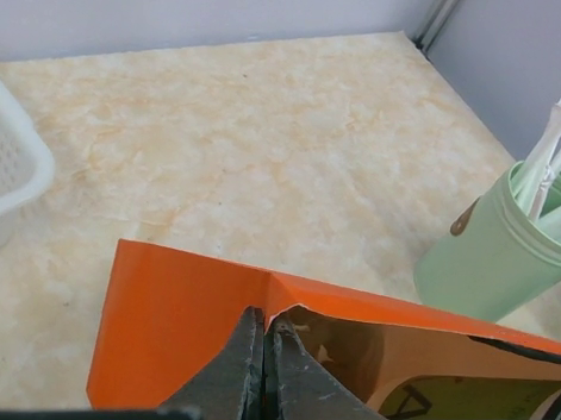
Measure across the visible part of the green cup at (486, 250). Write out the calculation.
True size ~ 10.0 cm
Edge pixels: (458, 219), (531, 299)
Apparent size = sqrt((531 - 458)**2 + (299 - 219)**2) = 108 px
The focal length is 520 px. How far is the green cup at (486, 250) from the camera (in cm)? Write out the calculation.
Depth = focal length * true size / apparent size = 520 * 10.0 / 108 = 48.1 cm
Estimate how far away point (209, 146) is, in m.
0.579
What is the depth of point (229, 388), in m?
0.089
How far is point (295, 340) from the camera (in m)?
0.118
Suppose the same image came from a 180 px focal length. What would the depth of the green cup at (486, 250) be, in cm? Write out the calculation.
Depth = focal length * true size / apparent size = 180 * 10.0 / 108 = 16.7 cm
